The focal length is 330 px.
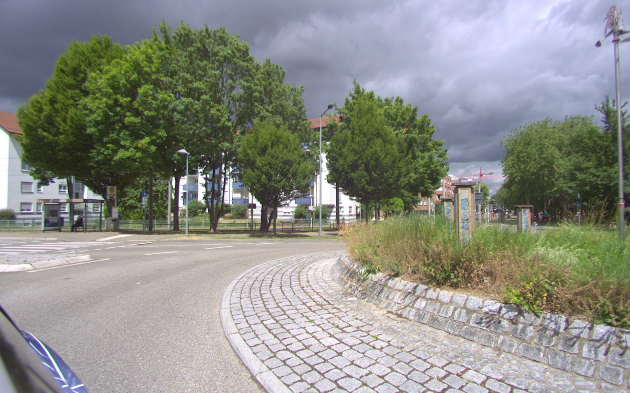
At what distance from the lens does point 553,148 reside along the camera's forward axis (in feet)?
187

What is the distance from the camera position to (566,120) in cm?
6137

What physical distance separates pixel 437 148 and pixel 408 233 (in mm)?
31117

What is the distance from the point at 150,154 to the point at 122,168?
2391 mm

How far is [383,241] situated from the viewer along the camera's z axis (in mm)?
5796

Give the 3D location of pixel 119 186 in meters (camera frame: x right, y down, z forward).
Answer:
(-15.33, -0.70, 26.32)

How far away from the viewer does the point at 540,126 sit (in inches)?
2387

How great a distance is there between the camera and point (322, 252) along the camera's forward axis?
41.9ft

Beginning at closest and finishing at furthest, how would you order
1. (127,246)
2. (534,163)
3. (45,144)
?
(127,246) → (45,144) → (534,163)

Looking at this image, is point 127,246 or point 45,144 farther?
point 45,144

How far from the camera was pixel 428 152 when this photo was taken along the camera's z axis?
33.7 meters

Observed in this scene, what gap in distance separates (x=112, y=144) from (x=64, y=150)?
5.97m

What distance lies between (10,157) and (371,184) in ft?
158

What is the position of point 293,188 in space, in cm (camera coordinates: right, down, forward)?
(-99, -38, 1906)

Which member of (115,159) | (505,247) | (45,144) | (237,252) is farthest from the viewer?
(45,144)

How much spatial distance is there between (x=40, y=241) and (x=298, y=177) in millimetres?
16188

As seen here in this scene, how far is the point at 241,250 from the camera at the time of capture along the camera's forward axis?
14.2 meters

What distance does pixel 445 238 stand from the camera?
13.5 ft

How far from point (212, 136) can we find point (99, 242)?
9.75 metres

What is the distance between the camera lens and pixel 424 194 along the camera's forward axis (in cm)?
2937

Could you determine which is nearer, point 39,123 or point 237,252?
point 237,252

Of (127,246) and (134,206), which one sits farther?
(134,206)

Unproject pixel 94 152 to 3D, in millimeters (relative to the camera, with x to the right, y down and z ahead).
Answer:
(-14899, -2878, 22606)
